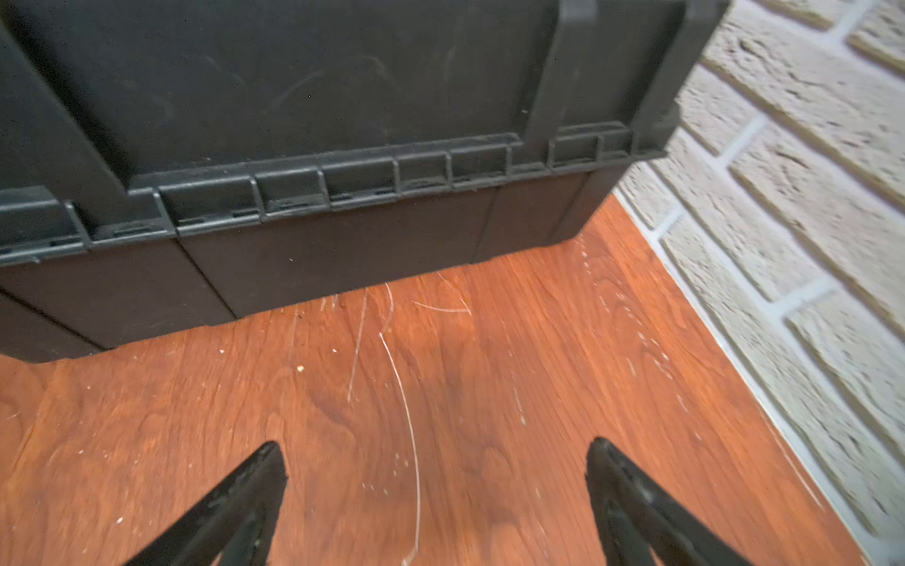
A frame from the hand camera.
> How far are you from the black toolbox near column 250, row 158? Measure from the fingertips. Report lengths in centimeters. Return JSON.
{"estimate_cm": 12.3}
